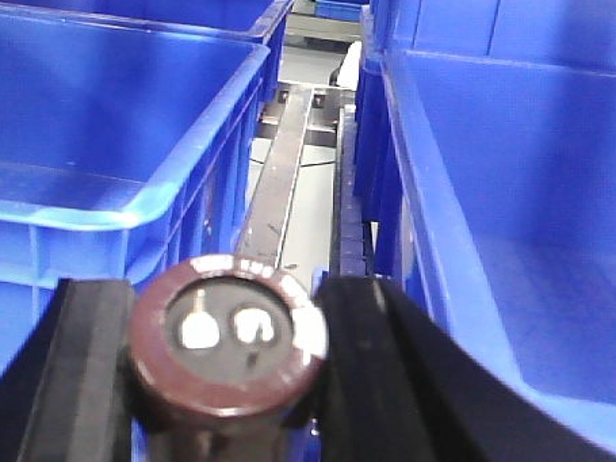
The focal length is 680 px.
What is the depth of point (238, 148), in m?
0.535
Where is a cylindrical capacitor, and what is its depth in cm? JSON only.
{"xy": [228, 335], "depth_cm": 9.3}
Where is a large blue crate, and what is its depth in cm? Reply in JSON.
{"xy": [80, 167], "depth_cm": 69.9}
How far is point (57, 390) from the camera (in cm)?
8.2
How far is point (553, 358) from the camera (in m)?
0.486
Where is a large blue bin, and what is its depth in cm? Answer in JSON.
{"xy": [528, 160], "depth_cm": 60.9}
